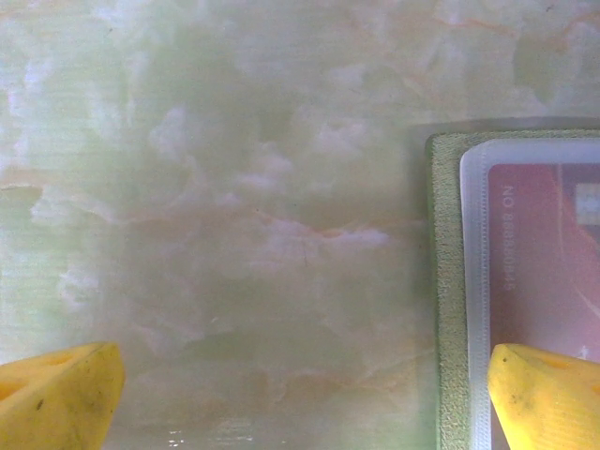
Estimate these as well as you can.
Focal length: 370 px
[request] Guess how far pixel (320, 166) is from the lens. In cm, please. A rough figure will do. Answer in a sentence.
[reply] From where the picture was taken, pixel (320, 166) is about 11 centimeters away.
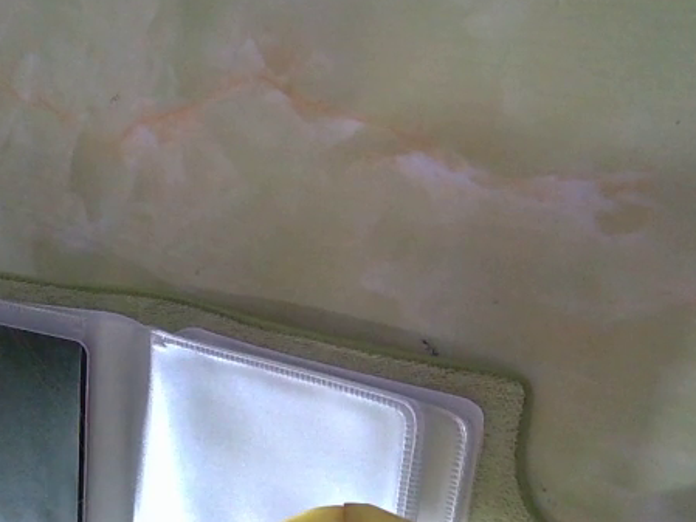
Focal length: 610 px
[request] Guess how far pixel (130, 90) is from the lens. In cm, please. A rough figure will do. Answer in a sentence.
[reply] From where the picture was taken, pixel (130, 90) is about 13 centimeters away.
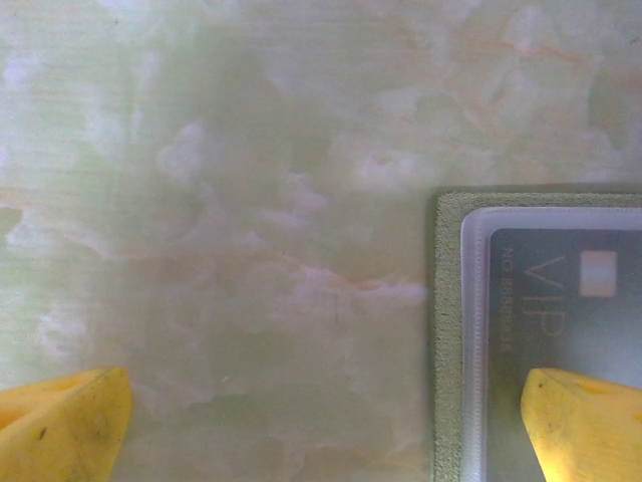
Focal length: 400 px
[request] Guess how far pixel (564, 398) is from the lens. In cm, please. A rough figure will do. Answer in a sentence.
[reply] From where the picture was taken, pixel (564, 398) is about 8 centimeters away.
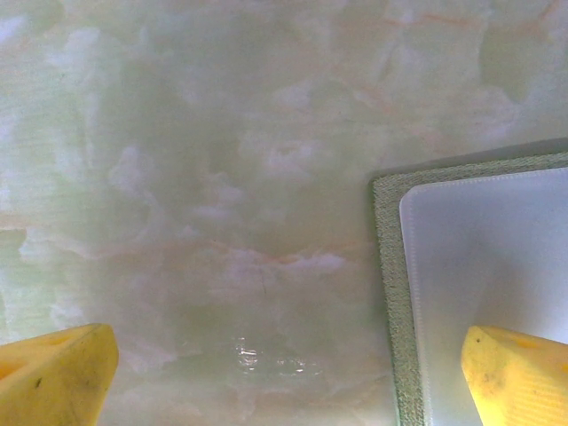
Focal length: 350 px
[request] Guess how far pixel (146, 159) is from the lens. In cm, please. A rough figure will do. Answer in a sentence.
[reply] From where the picture was taken, pixel (146, 159) is about 11 centimeters away.
